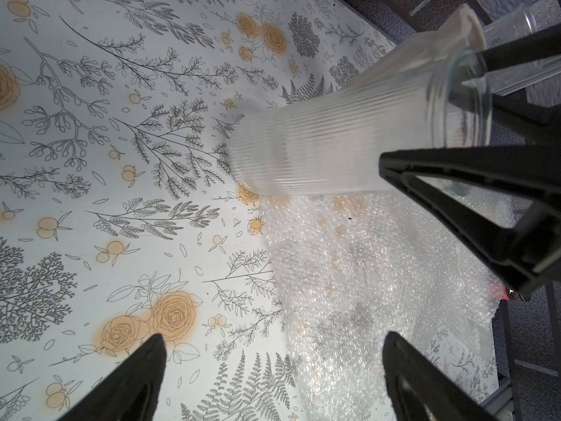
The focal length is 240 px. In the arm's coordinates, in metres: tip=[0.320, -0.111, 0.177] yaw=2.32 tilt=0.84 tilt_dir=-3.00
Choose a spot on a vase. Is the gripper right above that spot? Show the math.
Vase: at (313, 146)
Where the gripper would land: (183, 294)
Offset right in the image ≈ 0.067 m
Offset up in the image ≈ 0.113 m
Image right, in the arm's axes = (cos(yaw), sin(yaw)) = (cos(2.32), sin(2.32)) = (-0.681, 0.732)
Image up, in the arm's axes = (-sin(yaw), cos(yaw)) = (-0.732, -0.681)
Move = offset right × image right + offset up × image up = 0.067 × (-0.681, 0.732) + 0.113 × (-0.732, -0.681) = (-0.128, -0.028) m
Target = tip + move = (0.320, -0.111) + (-0.128, -0.028) = (0.192, -0.139) m
Distance to move = √((-0.128)² + (-0.028)²) = 0.131 m
Lined up (within 0.02 m)? 0.131 ≥ 0.02, so no
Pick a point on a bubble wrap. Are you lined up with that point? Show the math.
Bubble wrap: at (369, 292)
Where the gripper would land: (183, 294)
Offset right in the image ≈ 0.275 m
Offset up in the image ≈ -0.017 m
Image right, in the arm's axes = (cos(yaw), sin(yaw)) = (cos(2.32), sin(2.32)) = (-0.681, 0.732)
Image up, in the arm's axes = (-sin(yaw), cos(yaw)) = (-0.732, -0.681)
Move = offset right × image right + offset up × image up = 0.275 × (-0.681, 0.732) + (-0.017) × (-0.732, -0.681) = (-0.175, 0.213) m
Target = tip + move = (0.320, -0.111) + (-0.175, 0.213) = (0.145, 0.102) m
Distance to move = √((-0.175)² + 0.213²) = 0.276 m
Lined up (within 0.02 m)? 0.276 ≥ 0.02, so no
